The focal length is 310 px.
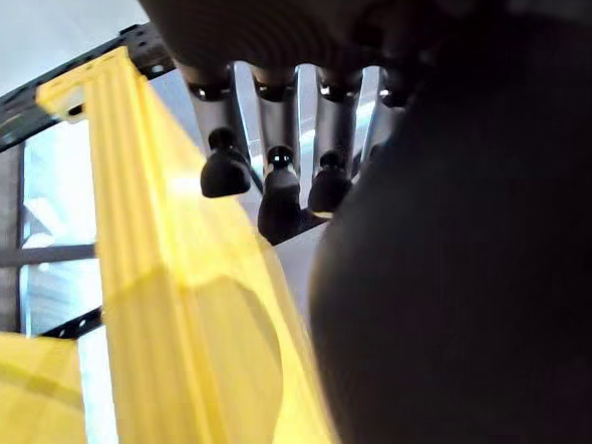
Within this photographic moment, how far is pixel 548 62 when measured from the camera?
4.8 cm

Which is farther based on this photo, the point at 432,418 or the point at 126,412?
the point at 126,412

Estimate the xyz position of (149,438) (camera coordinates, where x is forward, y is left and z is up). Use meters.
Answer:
(0.092, 0.045, -0.066)

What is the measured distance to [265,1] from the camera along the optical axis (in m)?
0.064

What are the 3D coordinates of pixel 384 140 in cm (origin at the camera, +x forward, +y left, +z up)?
(9.0, -2.5, 2.3)

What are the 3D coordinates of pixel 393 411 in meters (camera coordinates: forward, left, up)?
(0.065, -0.021, -0.041)

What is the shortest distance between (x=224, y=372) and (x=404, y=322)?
0.083 metres

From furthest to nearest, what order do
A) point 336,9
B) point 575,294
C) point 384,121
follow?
1. point 384,121
2. point 336,9
3. point 575,294

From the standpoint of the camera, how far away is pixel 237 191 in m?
0.123

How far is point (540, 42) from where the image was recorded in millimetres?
48

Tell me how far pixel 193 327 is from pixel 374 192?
3.20 inches

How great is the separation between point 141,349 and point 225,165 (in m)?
0.071

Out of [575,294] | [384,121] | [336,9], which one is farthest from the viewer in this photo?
[384,121]

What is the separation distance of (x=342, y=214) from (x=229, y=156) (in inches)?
2.28

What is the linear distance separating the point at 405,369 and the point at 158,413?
0.078 meters

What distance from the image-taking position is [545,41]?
48 millimetres

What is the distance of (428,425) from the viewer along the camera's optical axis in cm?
5.9

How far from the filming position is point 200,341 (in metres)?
0.112

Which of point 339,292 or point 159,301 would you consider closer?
point 339,292

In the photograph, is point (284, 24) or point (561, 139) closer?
point (561, 139)

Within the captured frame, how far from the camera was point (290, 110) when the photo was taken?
125 millimetres

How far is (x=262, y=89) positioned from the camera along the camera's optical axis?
4.64 inches
